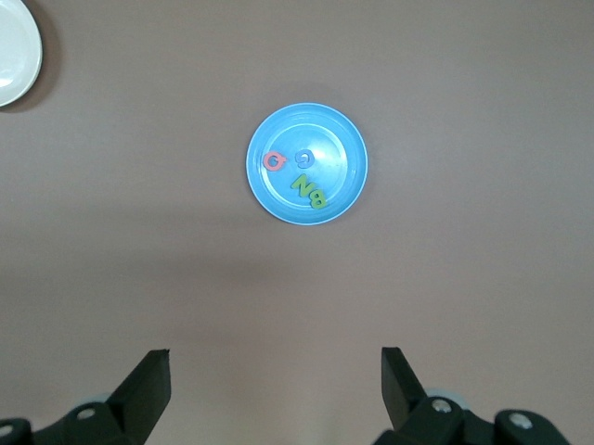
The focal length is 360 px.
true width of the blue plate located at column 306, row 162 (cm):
19.7
